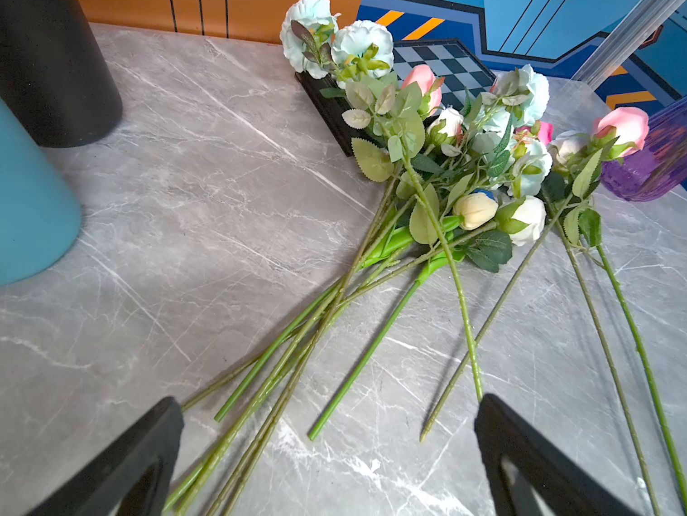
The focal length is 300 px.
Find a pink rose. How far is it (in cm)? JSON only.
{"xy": [626, 118], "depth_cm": 39.0}
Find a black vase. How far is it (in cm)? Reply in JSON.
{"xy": [16, 20], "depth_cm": 21.2}
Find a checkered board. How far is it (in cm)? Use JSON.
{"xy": [453, 63], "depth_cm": 49.4}
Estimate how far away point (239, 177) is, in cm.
32.7
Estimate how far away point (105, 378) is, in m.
0.214
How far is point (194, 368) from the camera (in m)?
0.230
